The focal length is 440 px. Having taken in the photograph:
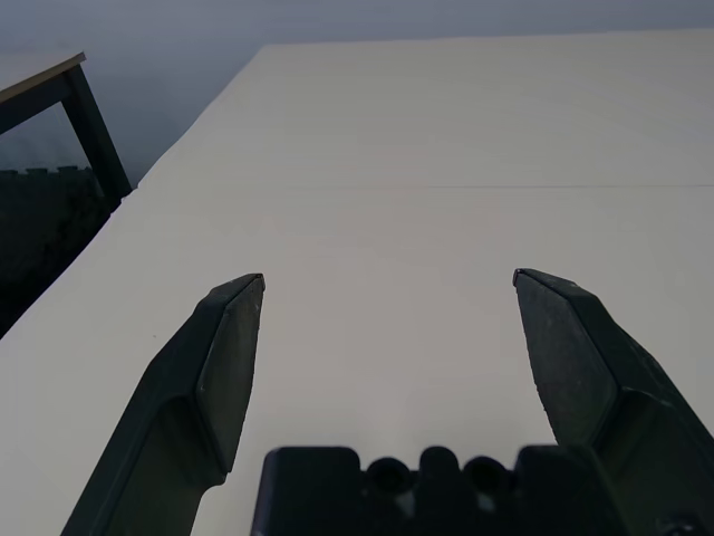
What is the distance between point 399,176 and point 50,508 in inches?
13.04

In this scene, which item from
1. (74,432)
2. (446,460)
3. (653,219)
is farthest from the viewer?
(653,219)

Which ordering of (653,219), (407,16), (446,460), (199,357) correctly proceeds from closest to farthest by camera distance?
(446,460), (199,357), (653,219), (407,16)

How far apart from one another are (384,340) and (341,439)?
64mm

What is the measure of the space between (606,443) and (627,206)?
13.06 inches

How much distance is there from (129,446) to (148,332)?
21.4 cm

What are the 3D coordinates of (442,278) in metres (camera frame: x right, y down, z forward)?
(0.056, 0.006, 0.289)

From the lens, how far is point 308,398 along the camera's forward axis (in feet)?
0.725

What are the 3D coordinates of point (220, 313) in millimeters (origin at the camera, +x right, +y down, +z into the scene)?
(-31, 10, 99)

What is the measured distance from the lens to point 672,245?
12.27 inches

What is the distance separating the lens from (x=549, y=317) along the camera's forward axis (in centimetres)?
10.4

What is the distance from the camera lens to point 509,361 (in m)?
0.234

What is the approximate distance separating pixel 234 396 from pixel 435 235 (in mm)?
253

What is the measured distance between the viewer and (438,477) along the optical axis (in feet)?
0.194

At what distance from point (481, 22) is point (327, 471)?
0.818 metres

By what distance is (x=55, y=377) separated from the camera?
0.242 metres

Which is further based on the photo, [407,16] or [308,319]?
[407,16]

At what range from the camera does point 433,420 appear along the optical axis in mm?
209

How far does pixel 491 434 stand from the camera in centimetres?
20.2

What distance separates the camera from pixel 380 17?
0.745 metres

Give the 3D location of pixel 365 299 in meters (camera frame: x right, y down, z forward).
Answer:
(0.005, 0.019, 0.274)

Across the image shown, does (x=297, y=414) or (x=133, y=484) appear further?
(x=297, y=414)

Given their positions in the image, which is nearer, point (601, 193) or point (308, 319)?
point (308, 319)
